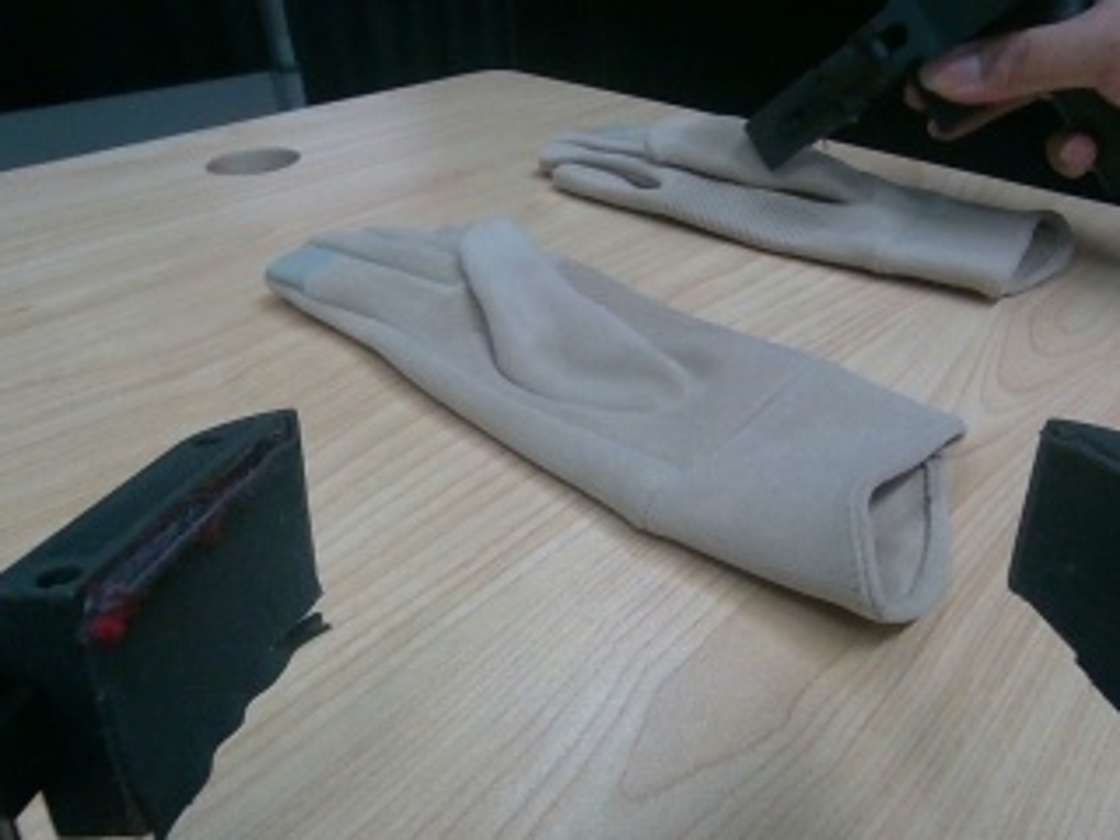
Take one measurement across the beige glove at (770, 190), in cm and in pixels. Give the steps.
Physical size: about 23.5 cm
Edge pixels: (575, 133), (1055, 274)
Size in the image = sqrt((1055 - 575)^2 + (274 - 133)^2) = 500 px
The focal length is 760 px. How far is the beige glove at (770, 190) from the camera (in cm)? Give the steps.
Distance = focal length * physical size / size in the image = 760 * 23.5 / 500 = 35.7 cm
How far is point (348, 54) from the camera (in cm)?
104.6
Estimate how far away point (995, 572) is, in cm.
17.4
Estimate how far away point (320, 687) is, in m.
0.15
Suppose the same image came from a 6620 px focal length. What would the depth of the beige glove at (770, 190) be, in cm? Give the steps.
Distance = focal length * physical size / size in the image = 6620 * 23.5 / 500 = 311.1 cm
